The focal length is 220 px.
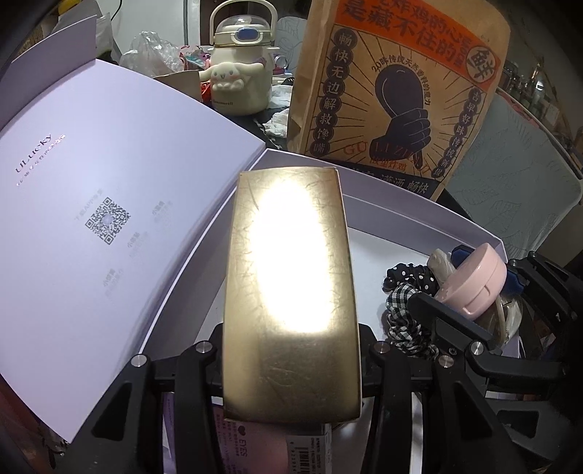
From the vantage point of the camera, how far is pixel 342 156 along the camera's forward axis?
158mm

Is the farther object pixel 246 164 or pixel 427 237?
pixel 427 237

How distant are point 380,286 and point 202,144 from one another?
6.32 inches

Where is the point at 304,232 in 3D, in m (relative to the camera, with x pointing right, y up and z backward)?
(0.005, 0.006, -0.087)

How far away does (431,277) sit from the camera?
0.141 metres

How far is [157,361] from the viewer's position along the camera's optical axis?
0.070 meters

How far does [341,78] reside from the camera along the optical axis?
10.9 cm

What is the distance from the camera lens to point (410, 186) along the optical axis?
178mm

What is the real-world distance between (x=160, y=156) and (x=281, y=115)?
214 mm

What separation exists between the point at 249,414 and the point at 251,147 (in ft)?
0.496

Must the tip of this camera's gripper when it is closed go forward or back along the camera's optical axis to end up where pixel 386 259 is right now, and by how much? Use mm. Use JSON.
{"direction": "forward", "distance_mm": 45}

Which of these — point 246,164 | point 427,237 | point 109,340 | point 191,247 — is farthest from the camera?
point 427,237

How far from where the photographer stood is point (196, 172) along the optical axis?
4.45 inches

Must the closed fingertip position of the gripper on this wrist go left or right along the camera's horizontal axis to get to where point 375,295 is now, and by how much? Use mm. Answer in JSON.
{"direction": "right", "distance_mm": 63}

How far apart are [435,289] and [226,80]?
0.321 meters

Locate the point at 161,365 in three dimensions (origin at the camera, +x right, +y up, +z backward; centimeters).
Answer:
(-5.1, -4.7, -6.8)

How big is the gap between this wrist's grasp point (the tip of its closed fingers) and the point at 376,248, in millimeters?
94

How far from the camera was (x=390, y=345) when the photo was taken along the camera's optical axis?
76 millimetres

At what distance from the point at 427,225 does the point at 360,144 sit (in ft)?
0.274

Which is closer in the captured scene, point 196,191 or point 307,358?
point 307,358

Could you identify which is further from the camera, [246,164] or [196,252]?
[246,164]

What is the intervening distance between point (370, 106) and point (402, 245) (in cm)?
12.1

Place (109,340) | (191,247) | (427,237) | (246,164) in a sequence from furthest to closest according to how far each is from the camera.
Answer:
(427,237) > (246,164) > (191,247) > (109,340)

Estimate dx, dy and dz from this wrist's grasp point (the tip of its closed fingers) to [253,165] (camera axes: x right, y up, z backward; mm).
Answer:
(-24, 88, -10)

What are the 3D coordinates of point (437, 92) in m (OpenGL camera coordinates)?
(0.105, 0.110, -0.105)

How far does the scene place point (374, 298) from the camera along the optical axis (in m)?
0.155

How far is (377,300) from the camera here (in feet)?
0.505
